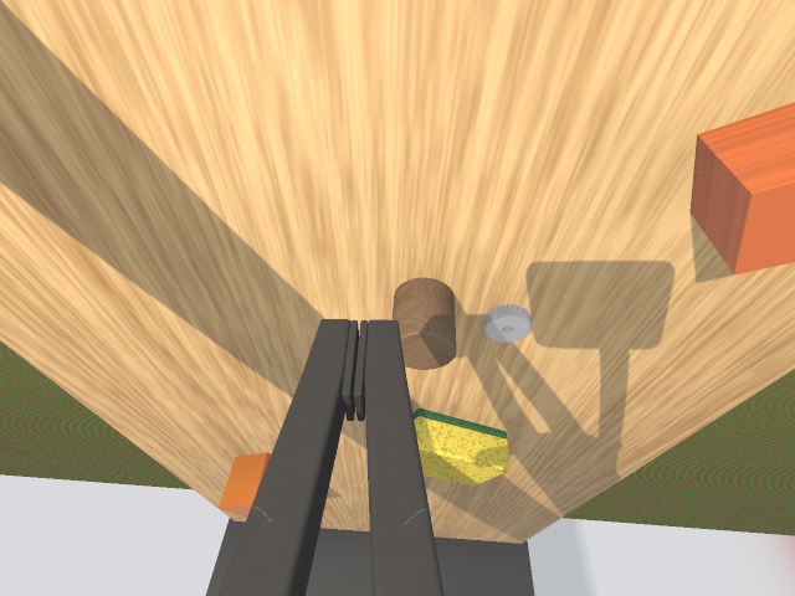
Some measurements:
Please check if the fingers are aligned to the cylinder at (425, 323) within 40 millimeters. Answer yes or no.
no
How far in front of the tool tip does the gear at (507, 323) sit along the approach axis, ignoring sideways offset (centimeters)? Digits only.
7.6
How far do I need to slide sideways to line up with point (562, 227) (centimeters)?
8.6 right
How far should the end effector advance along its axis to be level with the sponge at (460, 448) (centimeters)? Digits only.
6.2
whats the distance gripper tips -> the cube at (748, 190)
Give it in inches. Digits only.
5.0
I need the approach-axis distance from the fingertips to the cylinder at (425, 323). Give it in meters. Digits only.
0.054
